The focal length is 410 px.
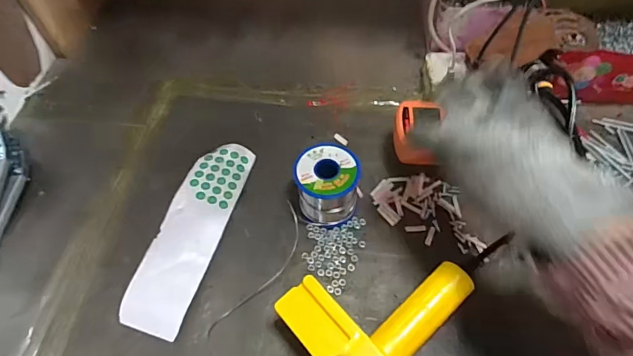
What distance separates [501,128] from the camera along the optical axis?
0.285 meters

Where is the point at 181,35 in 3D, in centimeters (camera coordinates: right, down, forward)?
(-20.6, -21.7, 63.3)

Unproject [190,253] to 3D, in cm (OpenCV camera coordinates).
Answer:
(-12.5, 7.5, 41.3)

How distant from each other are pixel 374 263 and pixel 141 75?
0.420 meters

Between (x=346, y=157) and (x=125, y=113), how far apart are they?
31.6 cm

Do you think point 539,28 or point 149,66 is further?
point 149,66

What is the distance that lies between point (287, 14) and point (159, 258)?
17.07 inches

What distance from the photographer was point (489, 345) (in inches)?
14.43

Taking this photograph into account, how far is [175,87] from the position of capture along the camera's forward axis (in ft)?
1.873

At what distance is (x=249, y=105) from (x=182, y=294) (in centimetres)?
26.1

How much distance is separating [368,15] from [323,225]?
37.2cm

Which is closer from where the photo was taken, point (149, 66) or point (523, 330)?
point (523, 330)

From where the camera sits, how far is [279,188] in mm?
476

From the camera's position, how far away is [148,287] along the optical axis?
39.7 centimetres

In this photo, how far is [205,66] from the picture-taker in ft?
1.945

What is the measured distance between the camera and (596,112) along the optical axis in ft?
1.719

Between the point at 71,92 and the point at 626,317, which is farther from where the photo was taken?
the point at 71,92

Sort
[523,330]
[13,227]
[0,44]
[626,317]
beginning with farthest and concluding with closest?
1. [0,44]
2. [13,227]
3. [523,330]
4. [626,317]

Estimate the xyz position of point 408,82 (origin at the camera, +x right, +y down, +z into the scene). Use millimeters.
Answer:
(125, -128, 560)

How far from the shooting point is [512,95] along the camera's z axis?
0.303 meters

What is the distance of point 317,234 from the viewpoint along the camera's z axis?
436 millimetres

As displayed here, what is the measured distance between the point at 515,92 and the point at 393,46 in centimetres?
33.0

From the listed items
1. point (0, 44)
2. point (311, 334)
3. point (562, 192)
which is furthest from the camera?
point (0, 44)
